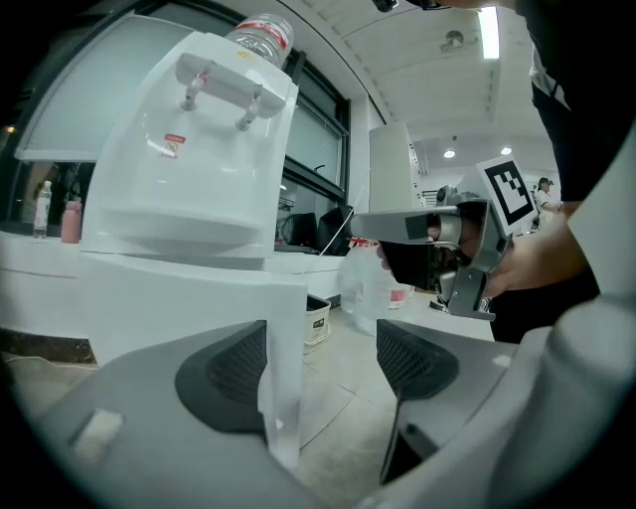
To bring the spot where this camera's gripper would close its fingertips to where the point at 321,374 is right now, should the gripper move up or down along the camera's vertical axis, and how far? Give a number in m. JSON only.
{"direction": "down", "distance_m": 0.363}

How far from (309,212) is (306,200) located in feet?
0.372

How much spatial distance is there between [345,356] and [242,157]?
2.327 ft

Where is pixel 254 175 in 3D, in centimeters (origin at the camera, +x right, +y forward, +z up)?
(-12.1, 25.0, 14.3)

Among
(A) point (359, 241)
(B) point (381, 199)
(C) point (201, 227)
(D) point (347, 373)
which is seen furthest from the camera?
(B) point (381, 199)

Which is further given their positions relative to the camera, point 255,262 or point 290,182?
point 290,182

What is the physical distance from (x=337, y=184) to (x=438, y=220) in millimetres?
1613

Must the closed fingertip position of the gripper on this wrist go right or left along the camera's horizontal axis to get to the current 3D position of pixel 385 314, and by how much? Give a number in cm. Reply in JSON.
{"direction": "right", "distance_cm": 31.4}

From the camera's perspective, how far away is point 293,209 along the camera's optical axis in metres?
1.213

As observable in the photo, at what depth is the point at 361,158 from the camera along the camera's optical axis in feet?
4.761

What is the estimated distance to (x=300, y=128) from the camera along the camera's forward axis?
3.634 feet

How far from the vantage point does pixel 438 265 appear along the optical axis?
0.483ft

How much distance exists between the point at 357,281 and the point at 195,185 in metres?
0.833

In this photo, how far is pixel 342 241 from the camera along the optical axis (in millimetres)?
1148

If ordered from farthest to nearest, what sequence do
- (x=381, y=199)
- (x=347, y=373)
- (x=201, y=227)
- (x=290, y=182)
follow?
(x=381, y=199), (x=290, y=182), (x=347, y=373), (x=201, y=227)

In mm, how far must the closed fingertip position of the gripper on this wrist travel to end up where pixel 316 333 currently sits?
506

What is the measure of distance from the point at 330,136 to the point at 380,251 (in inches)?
70.81

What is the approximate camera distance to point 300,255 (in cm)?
78.5

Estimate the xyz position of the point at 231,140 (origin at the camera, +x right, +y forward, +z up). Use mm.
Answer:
(-158, 208, 199)

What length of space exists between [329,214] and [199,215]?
105.4 cm

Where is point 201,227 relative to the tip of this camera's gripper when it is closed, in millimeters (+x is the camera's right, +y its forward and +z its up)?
(-158, 50, 85)

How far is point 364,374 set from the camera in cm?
43.2

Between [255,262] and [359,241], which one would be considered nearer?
[255,262]

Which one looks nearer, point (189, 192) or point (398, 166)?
point (189, 192)

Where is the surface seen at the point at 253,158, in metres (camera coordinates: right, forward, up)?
(-0.125, 0.245, 0.178)

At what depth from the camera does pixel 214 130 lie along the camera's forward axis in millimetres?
183

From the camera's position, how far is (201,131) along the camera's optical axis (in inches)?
6.62
